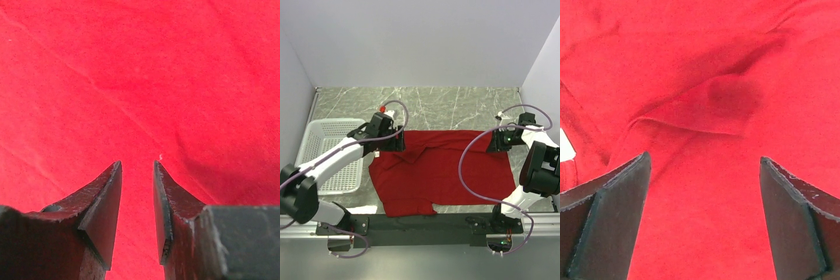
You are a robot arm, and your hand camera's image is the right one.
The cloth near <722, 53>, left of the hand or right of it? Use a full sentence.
To reach the cloth near <722, 53>, the hand has to go right.
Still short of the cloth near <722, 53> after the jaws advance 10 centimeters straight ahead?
yes
